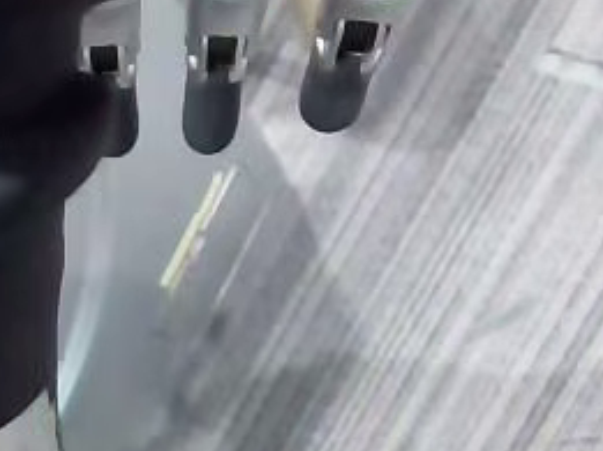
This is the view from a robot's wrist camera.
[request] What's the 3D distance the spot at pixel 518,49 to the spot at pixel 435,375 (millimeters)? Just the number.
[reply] 277
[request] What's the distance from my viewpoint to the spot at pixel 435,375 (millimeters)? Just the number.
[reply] 595
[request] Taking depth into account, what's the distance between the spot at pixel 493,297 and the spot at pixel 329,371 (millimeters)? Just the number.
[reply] 138
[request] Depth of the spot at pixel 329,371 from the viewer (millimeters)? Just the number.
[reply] 607
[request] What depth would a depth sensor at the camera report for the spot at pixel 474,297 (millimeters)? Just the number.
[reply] 607
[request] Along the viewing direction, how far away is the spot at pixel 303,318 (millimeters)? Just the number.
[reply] 622
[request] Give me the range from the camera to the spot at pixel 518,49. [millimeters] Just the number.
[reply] 655
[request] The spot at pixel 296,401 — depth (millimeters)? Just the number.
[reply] 605
